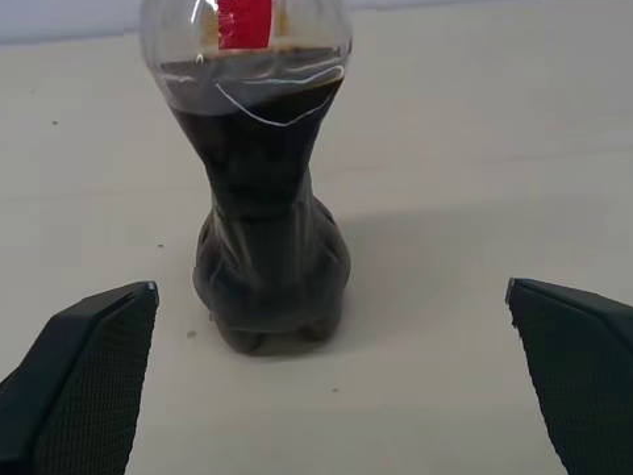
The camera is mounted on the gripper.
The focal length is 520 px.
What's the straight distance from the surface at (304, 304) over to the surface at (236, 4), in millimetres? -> 96 mm
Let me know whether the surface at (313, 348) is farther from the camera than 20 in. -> no
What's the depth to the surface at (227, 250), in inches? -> 6.5 in
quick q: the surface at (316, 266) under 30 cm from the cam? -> yes
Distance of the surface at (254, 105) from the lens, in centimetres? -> 12.1 cm
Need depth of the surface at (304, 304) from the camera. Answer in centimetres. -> 17.5 cm
